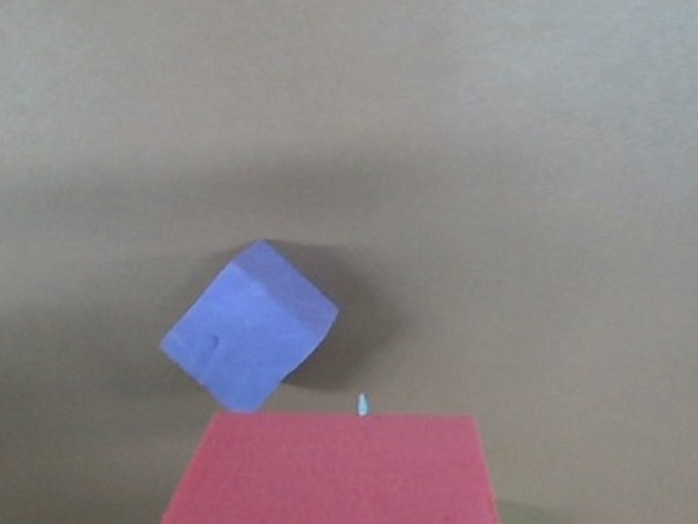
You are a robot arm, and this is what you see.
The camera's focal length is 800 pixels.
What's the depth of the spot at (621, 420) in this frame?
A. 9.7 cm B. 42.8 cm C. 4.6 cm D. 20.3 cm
B
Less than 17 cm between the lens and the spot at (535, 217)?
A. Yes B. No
B
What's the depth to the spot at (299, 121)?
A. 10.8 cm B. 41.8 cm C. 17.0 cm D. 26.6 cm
B
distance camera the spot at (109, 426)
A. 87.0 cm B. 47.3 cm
B
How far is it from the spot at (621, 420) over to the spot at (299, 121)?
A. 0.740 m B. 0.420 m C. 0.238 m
C
